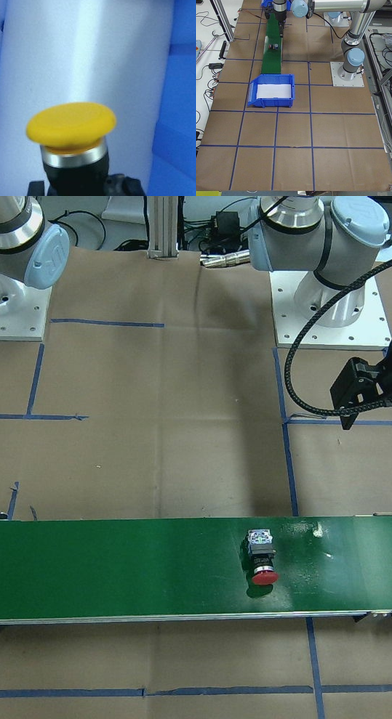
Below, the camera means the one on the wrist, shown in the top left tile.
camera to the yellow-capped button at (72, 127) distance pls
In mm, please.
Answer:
142 mm
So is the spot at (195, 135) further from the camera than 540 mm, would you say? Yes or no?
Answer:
no
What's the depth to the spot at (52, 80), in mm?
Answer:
323 mm
